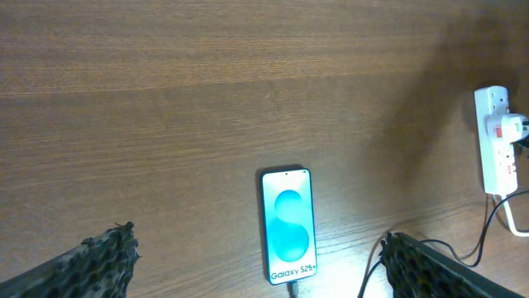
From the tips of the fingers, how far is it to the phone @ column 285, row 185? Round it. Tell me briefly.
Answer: Close to 0.28 m.
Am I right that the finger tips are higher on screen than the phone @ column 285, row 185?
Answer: No.
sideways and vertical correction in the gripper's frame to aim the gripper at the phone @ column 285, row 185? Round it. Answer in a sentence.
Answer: The gripper should go 0.03 m to the right and 0.14 m down.
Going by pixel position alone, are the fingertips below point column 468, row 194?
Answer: Yes.
